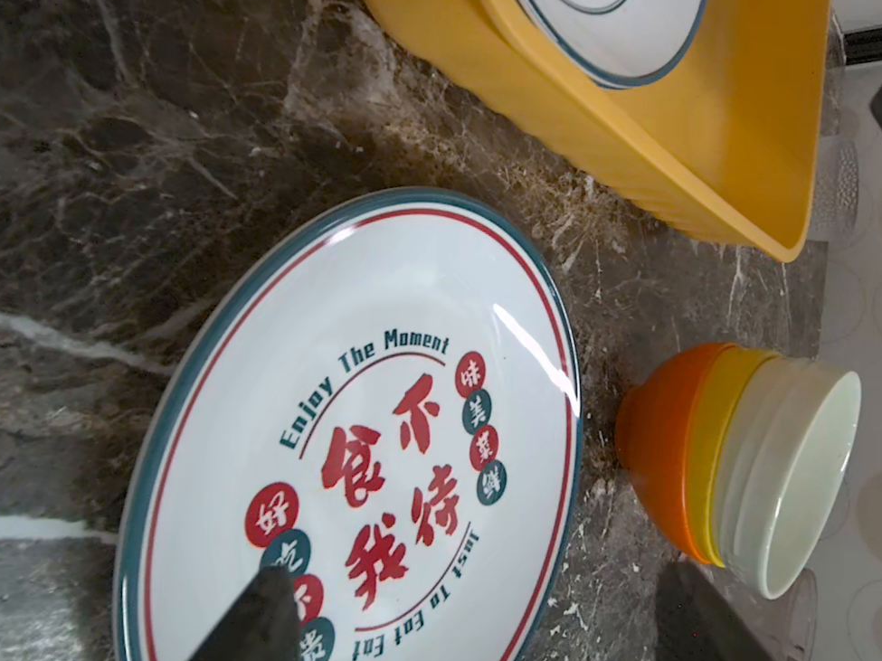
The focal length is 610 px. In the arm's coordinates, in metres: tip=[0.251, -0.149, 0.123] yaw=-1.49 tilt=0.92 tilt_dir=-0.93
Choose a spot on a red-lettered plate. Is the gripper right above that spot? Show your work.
Red-lettered plate: pixel (365, 439)
Going straight down, the gripper lands at: (195, 459)
Gap right in the image ≈ 0.062 m
Gap up in the image ≈ -0.013 m, ignoring height (the point only appears above the landing spot because of the viewpoint)
Image right, in the arm's axes = (cos(yaw), sin(yaw)) = (cos(-1.49), sin(-1.49)) = (0.081, -0.997)
Image up, in the arm's axes = (-sin(yaw), cos(yaw)) = (0.997, 0.081)
Move = gap right × image right + gap up × image up = 0.062 × (0.081, -0.997) + (-0.013) × (0.997, 0.081) = (-0.008, -0.063) m
Goal = tip + move = (0.251, -0.149) + (-0.008, -0.063) = (0.243, -0.212) m
Length of the move = √((-0.008)² + (-0.063)²) = 0.064 m
Lined up (within 0.02 m)? 0.064 ≥ 0.02, so no
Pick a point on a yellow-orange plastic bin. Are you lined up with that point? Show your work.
Yellow-orange plastic bin: pixel (702, 146)
Going straight down, the gripper lands at: (195, 459)
Gap right in the image ≈ 0.361 m
Gap up in the image ≈ 0.111 m
Image right, in the arm's axes = (cos(yaw), sin(yaw)) = (cos(-1.49), sin(-1.49)) = (0.081, -0.997)
Image up, in the arm's axes = (-sin(yaw), cos(yaw)) = (0.997, 0.081)
Move = gap right × image right + gap up × image up = 0.361 × (0.081, -0.997) + 0.111 × (0.997, 0.081) = (0.140, -0.351) m
Goal = tip + move = (0.251, -0.149) + (0.140, -0.351) = (0.391, -0.500) m
Length of the move = √(0.140² + (-0.351)²) = 0.378 m
Lined up (within 0.02 m)? 0.378 ≥ 0.02, so no
